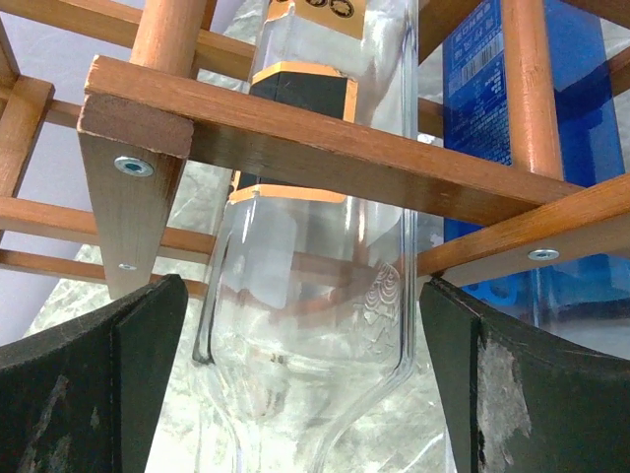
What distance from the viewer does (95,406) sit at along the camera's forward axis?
0.091m

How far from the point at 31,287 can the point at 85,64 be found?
233 mm

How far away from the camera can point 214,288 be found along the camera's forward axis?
126 mm

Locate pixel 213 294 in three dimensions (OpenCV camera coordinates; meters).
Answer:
(-0.030, 0.017, 0.126)

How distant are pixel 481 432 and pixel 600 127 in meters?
0.167

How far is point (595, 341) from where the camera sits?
0.160 m

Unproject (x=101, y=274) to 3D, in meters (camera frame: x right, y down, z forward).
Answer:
(-0.131, 0.023, 0.264)

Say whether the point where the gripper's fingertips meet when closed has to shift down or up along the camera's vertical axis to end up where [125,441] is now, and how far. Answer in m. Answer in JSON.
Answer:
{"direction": "down", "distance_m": 0.033}

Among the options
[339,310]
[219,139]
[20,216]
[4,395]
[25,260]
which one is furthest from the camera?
[25,260]

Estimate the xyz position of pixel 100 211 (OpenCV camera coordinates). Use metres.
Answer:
(-0.058, -0.007, 0.116)

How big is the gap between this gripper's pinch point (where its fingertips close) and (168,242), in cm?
6.5

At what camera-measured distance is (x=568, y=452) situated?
0.206 ft

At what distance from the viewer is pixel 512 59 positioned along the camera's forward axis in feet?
0.444

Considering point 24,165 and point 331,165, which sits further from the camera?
point 24,165

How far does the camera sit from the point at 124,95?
0.080 metres

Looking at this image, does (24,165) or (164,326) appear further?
(24,165)

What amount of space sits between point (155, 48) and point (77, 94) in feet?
1.261

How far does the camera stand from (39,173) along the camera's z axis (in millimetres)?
410

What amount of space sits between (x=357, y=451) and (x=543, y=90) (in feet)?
0.743

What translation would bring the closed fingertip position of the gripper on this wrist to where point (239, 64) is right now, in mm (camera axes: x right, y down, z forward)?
(-35, -107, 72)

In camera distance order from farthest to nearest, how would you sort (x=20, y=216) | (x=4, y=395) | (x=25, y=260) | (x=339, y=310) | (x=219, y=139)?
(x=25, y=260)
(x=20, y=216)
(x=339, y=310)
(x=219, y=139)
(x=4, y=395)

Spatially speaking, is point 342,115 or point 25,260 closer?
point 342,115

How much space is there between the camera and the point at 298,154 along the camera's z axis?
95 millimetres

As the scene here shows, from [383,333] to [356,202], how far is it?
40 mm

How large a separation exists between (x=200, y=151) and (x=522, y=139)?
0.092 metres

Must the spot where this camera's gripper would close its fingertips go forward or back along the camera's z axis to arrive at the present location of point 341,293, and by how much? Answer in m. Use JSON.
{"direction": "back", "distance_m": 0.024}

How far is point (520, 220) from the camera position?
0.369 feet
